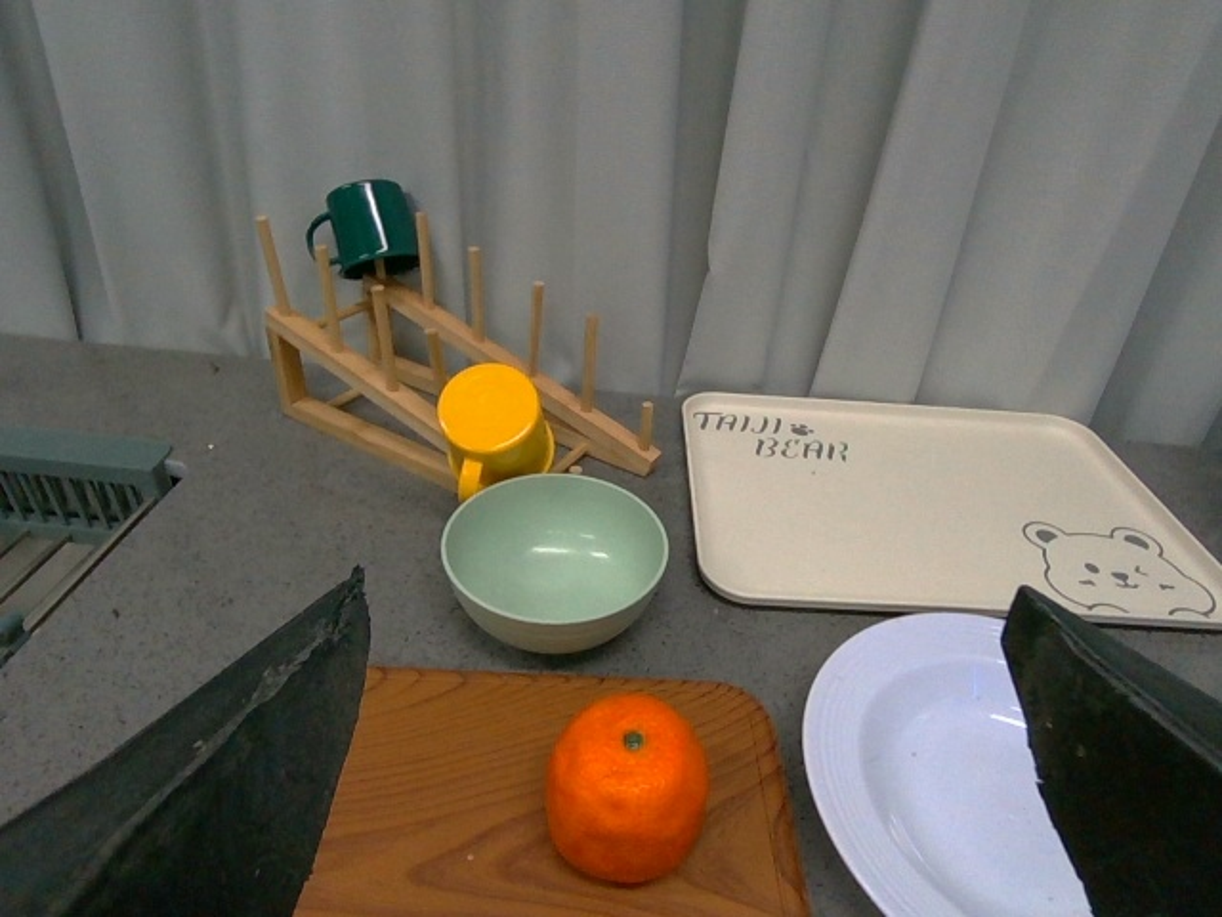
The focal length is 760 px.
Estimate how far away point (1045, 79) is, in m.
0.58
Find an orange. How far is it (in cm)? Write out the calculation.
Pixel: (627, 789)
Endpoints: (547, 789), (709, 789)
Apparent size = 709 − 547 = 162 px
Actual size ≈ 6.9 cm
Depth = focal length × actual size / apparent size = 760 × 6.9 / 162 = 32.4 cm
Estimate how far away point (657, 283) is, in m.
0.68
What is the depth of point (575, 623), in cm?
40.7
